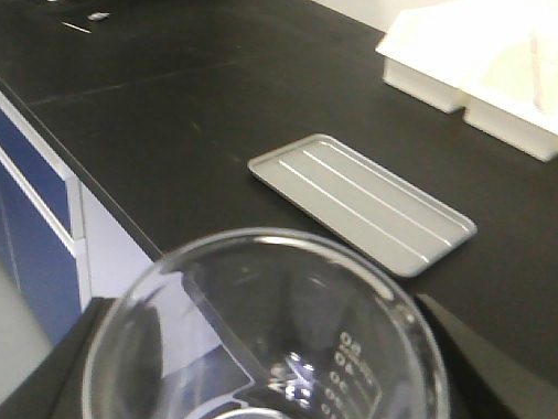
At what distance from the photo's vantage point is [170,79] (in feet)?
2.912

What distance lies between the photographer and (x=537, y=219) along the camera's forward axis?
69.4cm

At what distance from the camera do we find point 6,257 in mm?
1280

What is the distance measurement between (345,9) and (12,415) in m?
1.219

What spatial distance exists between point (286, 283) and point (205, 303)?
18 mm

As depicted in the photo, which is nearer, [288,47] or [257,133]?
[257,133]

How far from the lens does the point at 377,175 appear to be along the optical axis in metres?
0.721

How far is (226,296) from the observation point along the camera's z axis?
0.119 metres

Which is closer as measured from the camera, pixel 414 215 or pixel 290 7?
pixel 414 215

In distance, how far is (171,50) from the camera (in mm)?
952

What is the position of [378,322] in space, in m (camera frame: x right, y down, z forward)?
(0.020, 0.022, 0.111)

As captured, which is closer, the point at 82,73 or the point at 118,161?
the point at 118,161

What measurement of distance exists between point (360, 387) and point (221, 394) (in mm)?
30

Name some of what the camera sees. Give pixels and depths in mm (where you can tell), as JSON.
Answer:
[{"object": "beaker", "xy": [265, 371]}, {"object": "tray", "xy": [360, 202], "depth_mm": 669}]

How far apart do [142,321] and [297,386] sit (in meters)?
0.038

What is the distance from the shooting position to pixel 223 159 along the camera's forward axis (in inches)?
28.24

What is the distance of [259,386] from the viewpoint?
0.401ft

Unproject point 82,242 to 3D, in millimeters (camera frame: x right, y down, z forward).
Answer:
(-311, 51, 859)
